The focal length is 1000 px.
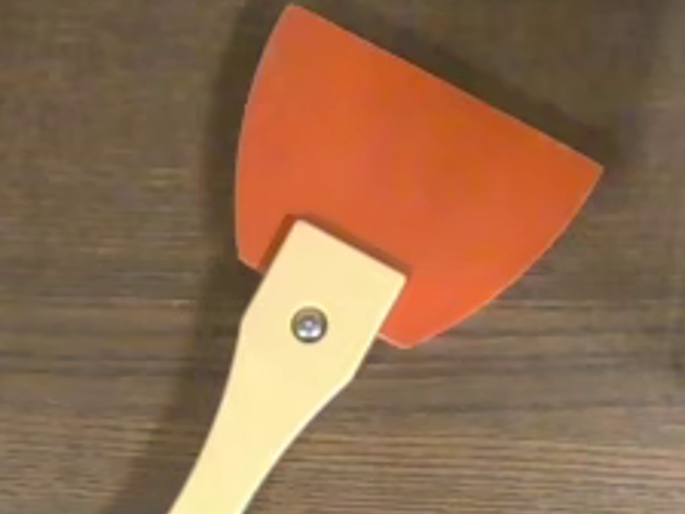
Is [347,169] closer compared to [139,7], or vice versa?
[347,169]

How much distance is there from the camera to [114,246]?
287 millimetres

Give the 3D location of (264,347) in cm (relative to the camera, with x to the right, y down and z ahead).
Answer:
(-2.1, 2.4, 26.5)

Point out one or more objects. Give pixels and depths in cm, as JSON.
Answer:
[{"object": "orange wooden-handled scraper", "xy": [368, 240], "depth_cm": 27.3}]

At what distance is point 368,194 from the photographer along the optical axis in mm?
275

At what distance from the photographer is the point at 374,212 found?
0.274 m

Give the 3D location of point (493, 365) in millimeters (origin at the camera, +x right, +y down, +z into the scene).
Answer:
(42, 31, 280)

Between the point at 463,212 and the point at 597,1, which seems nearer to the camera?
the point at 463,212

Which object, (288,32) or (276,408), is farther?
(288,32)

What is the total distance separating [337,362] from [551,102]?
99 mm

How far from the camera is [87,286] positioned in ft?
0.934

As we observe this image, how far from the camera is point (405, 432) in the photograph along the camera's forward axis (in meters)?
0.277

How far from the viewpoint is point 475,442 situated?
0.276 m

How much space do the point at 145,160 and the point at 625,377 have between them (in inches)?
5.91

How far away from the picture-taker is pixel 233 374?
10.38 inches

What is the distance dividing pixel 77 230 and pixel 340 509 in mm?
110

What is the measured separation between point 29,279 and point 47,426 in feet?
0.141

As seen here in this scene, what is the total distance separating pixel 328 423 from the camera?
0.910 feet
